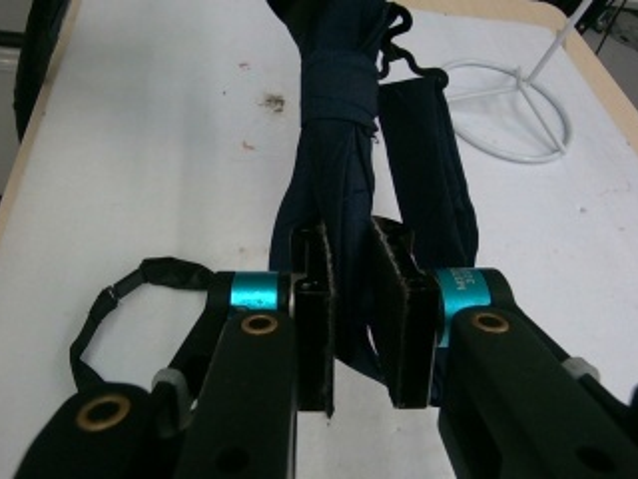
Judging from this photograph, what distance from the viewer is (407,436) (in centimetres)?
23.0

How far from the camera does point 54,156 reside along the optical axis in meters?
0.283

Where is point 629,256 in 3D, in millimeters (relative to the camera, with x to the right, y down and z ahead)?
(235, 13, 336)

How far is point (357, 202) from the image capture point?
0.095 m

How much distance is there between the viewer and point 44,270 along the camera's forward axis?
23.9 centimetres

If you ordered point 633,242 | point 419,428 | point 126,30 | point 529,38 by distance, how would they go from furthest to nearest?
point 529,38
point 126,30
point 633,242
point 419,428

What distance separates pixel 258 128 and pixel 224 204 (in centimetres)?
7.9

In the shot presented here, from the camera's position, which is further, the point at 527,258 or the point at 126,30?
the point at 126,30

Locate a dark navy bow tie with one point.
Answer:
(339, 128)

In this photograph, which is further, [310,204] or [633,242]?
[633,242]

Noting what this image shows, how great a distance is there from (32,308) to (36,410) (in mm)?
55

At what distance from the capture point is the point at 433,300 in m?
0.076

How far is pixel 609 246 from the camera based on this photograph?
33.8 cm

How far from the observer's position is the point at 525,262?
313 millimetres

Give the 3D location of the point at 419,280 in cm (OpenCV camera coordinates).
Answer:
(1.8, 0.7, 7.8)

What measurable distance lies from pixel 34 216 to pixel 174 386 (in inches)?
9.82

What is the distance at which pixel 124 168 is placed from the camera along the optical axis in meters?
0.288
